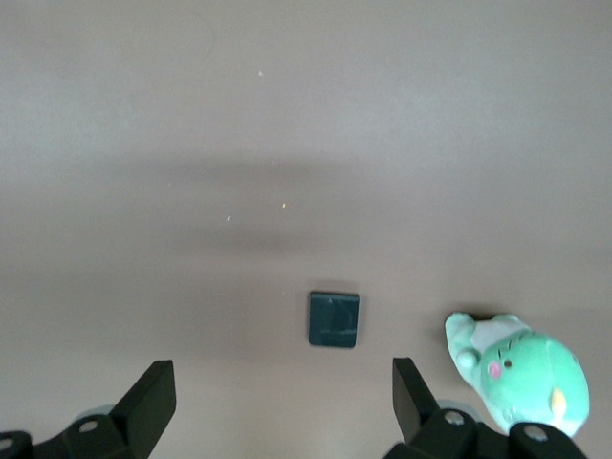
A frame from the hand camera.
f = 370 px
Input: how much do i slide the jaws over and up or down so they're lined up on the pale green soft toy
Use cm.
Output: 23.7 cm to the right, 11.4 cm down
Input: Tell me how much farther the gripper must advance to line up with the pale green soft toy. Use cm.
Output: 19.6 cm
